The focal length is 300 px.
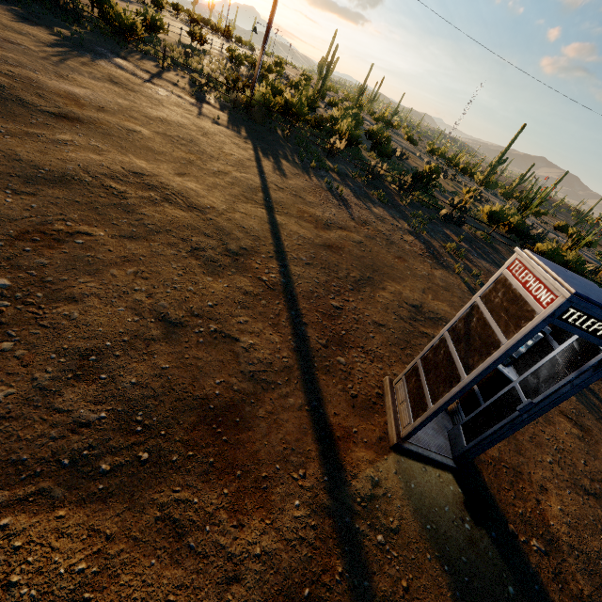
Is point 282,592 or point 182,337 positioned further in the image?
point 182,337

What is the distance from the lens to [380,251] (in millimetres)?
9492

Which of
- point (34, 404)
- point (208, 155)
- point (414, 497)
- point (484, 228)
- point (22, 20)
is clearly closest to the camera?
point (34, 404)

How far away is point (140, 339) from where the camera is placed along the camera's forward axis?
3.71m

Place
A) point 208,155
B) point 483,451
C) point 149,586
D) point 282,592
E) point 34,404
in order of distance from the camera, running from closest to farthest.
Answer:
point 149,586 → point 282,592 → point 34,404 → point 483,451 → point 208,155

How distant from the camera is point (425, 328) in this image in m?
6.87

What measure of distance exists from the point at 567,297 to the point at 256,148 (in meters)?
12.3

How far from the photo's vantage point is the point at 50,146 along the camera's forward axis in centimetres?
607

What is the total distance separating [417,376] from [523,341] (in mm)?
1591

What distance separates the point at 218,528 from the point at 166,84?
17.4 meters

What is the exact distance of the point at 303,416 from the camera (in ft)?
12.6

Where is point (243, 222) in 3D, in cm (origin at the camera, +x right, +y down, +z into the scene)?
(-135, -183, 702)

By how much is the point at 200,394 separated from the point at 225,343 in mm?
865

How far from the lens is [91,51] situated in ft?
41.6

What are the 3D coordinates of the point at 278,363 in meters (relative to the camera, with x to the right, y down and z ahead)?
(-0.32, 0.89, 4.30)

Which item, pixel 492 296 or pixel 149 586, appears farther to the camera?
pixel 492 296

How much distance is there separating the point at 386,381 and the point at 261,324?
85.7 inches

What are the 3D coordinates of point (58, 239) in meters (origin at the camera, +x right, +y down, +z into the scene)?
(-3.53, -0.90, 4.38)

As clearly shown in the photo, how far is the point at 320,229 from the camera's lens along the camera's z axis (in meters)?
8.70

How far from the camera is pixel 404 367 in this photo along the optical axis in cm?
546

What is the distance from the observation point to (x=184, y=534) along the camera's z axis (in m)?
2.51

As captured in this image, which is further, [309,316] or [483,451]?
[309,316]

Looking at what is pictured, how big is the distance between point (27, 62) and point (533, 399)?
1414cm
